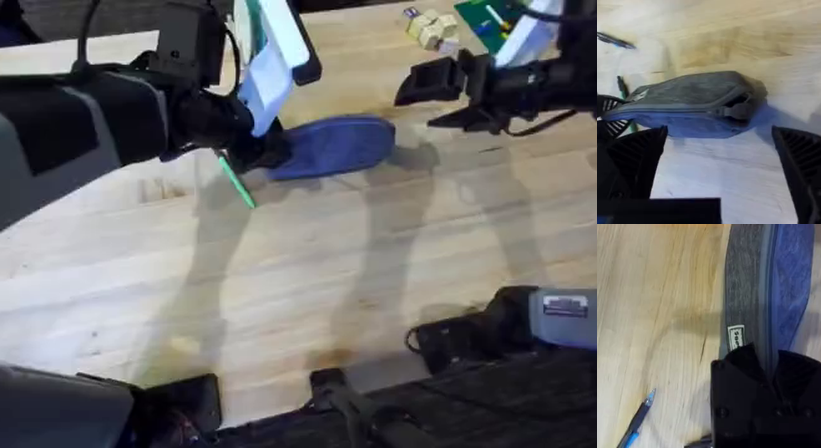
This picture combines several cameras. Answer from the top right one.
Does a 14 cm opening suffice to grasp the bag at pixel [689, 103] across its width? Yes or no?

yes

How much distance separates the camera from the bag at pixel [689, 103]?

roughly 25.6 cm

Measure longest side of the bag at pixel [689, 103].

roughly 18.9 cm

